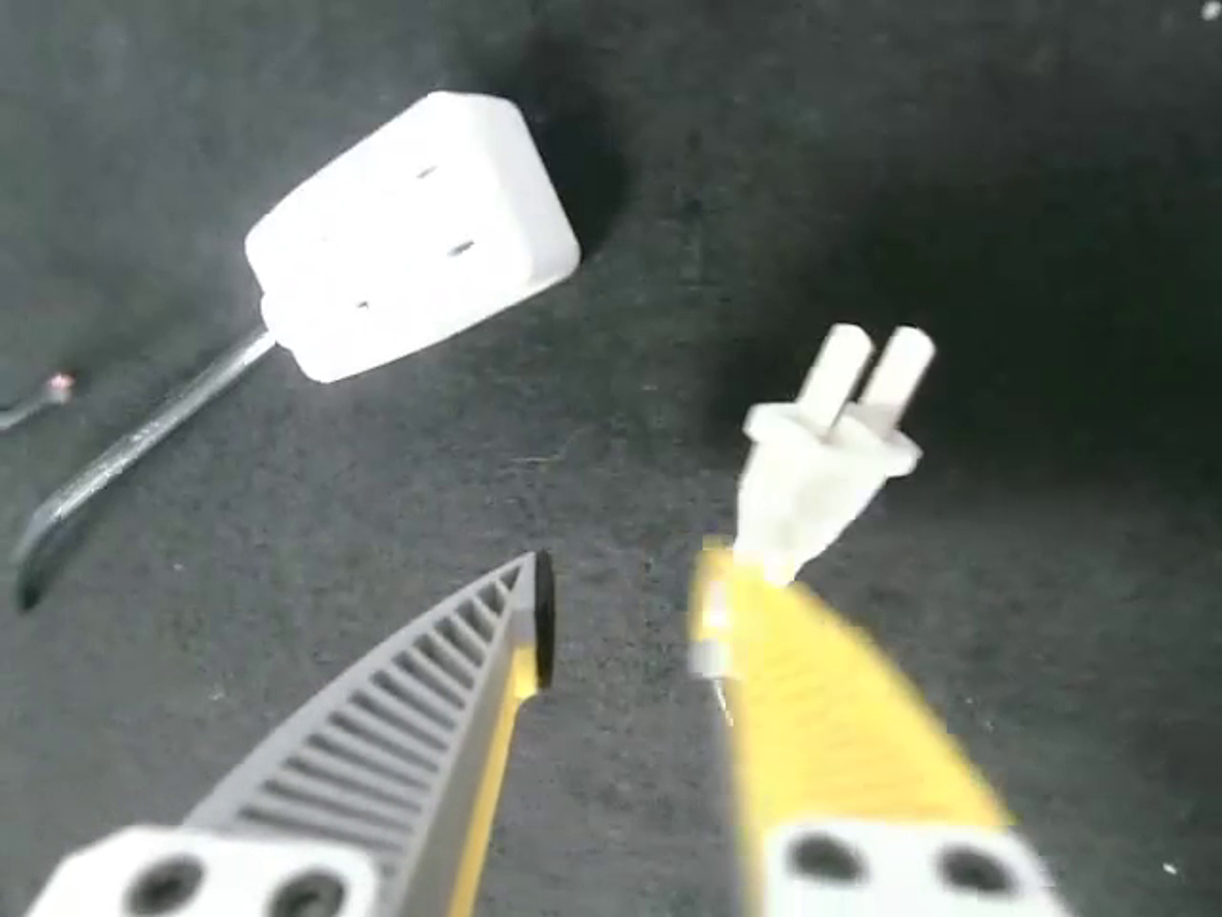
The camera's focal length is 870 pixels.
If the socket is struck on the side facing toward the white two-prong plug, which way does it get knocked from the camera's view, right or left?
left
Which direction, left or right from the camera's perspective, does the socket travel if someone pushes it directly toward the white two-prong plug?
right
